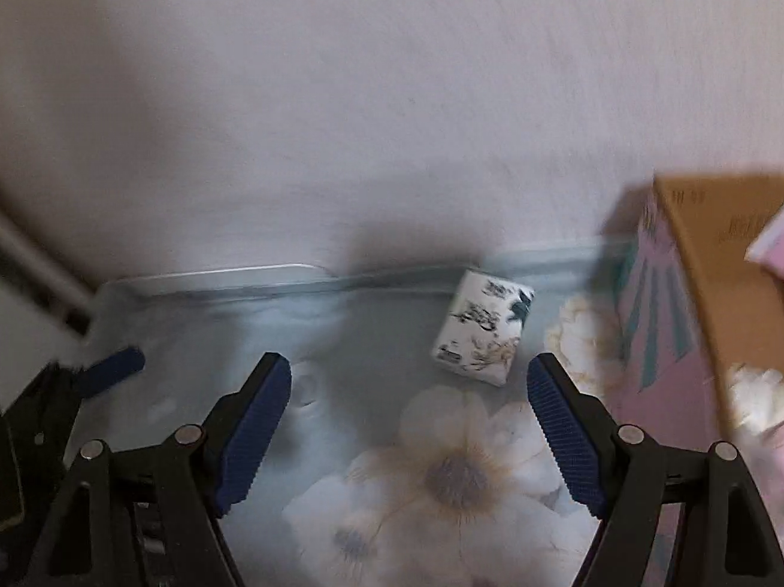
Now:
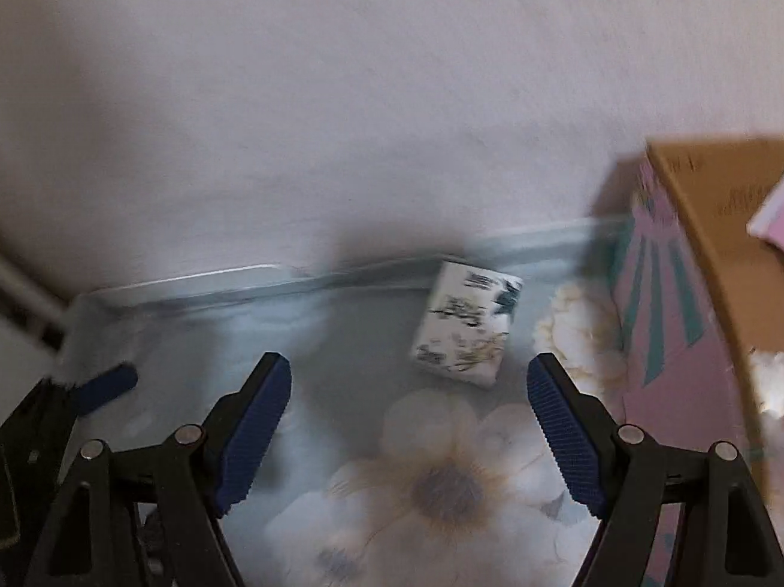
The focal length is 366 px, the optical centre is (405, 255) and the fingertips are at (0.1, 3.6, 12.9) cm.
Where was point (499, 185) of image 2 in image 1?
[519, 205]
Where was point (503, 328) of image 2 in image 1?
[516, 333]
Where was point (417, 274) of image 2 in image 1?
[441, 280]
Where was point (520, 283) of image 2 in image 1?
[532, 294]
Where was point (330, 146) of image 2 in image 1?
[370, 164]
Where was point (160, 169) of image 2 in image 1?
[202, 173]
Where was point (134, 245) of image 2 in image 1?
[169, 241]
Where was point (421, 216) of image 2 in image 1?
[445, 229]
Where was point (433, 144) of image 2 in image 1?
[461, 167]
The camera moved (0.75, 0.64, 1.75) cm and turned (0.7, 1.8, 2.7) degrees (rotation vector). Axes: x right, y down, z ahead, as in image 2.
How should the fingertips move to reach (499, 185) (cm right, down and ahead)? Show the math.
In image 1: (519, 205)
Lens distortion: small
Corrected for the turn = (519, 205) rotated by (-0.7, -1.8, -2.7) degrees = (504, 205)
Disparity in y = 205 - 185 = 20 px
Pixels from centre = 205 - 255 = -50 px
Depth = (focal length · move down - pixels from centre · move ahead) / disparity = (366 · 0.64 - (-50) · 1.75) / 20 = (234.24 - (-87.5)) / 20 = 321.74 / 20 = 16.1 cm
Right of the camera ≈ 4.3 cm
Down from the camera ≈ -3.2 cm
From the fingertips = (right, down, depth) - fingertips = (4.3, -3.2, 16.1) - (0.1, 3.6, 12.9) = (4.2, -6.8, 3.2) cm
If I closed now, would that point be between the fingertips? no
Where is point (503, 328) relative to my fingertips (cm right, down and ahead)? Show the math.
In image 1: (516, 333)
Lens distortion: small
Corrected for the turn = (516, 333) rotated by (-0.7, -1.8, -2.7) degrees = (507, 332)
Disparity in x = 507 - 503 = 4 px, too small to triangulate
Depth by eye ≈ 17.8 cm
Right of the camera ≈ 5.0 cm
Down from the camera ≈ 3.7 cm
From the fingertips = (right, down, depth) - fingertips = (5.0, 3.7, 17.8) - (0.1, 3.6, 12.9) = (4.9, 0.1, 4.9) cm
If I closed now, would that point be between the fingertips? no
